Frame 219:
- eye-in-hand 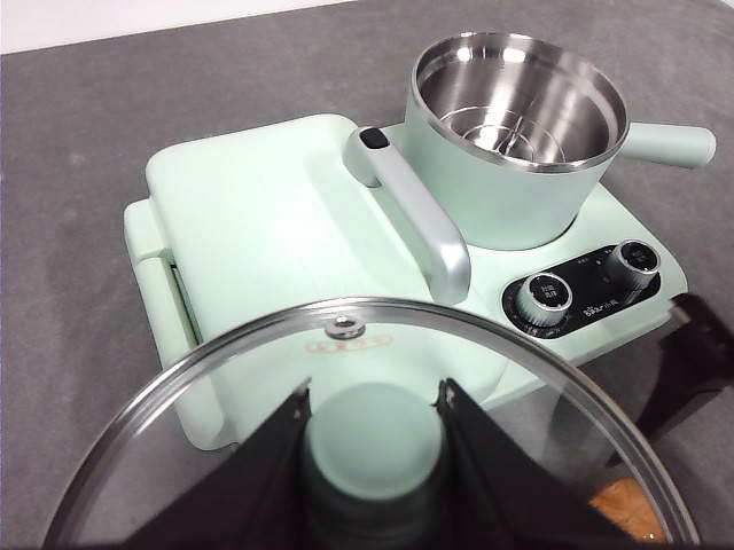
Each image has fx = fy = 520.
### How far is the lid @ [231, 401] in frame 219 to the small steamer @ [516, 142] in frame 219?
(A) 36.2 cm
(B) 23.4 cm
A

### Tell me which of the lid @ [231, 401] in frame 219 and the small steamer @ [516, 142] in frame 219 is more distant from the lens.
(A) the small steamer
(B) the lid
A

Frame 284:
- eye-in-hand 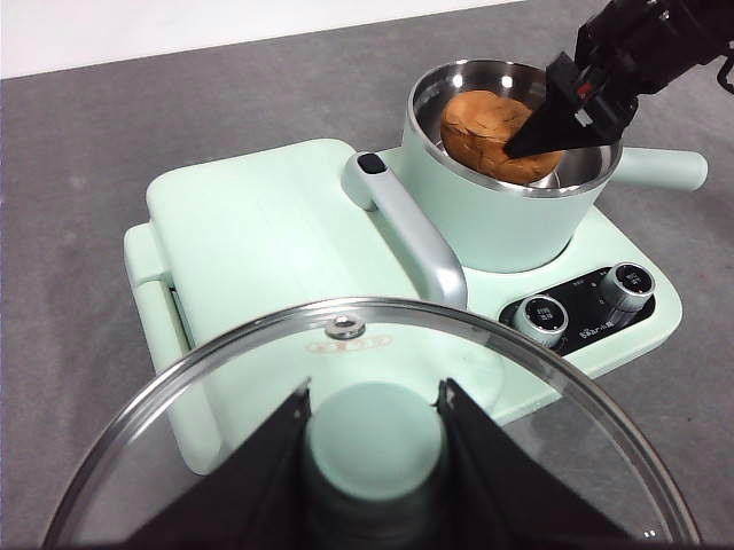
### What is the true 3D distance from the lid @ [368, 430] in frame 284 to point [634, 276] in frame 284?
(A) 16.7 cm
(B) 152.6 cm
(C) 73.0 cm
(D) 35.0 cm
D

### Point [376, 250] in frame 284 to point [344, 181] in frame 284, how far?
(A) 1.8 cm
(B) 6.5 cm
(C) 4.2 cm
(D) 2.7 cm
B

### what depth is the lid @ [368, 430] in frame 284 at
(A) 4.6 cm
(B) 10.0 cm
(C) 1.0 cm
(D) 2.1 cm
B

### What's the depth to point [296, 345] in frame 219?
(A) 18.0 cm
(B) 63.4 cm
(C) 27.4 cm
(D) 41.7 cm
A

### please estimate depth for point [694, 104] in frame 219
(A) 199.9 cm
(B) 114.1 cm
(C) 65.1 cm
C

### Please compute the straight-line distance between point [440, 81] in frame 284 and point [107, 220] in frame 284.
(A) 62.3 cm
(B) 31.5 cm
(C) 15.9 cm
B

